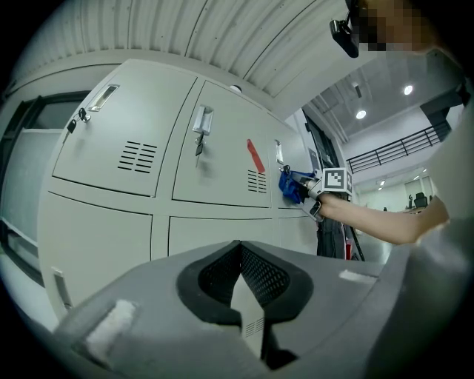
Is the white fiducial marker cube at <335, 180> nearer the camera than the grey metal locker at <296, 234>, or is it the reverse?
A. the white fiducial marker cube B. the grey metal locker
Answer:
A
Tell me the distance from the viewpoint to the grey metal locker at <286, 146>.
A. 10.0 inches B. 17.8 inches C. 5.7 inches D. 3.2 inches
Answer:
B
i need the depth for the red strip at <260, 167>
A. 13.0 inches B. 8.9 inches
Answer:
A
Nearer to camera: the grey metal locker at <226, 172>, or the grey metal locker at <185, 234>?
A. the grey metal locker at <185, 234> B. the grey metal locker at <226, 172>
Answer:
A
